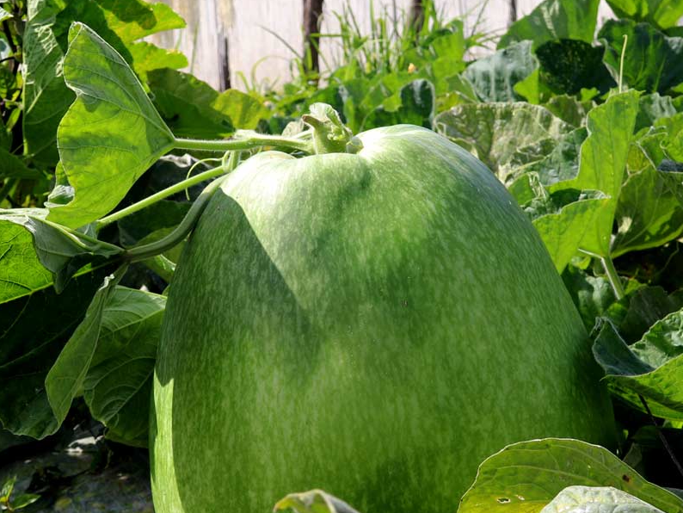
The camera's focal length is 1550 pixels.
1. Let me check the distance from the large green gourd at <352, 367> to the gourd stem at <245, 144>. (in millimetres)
213
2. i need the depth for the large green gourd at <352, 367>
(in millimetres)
964
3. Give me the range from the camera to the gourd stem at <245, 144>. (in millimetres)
1103
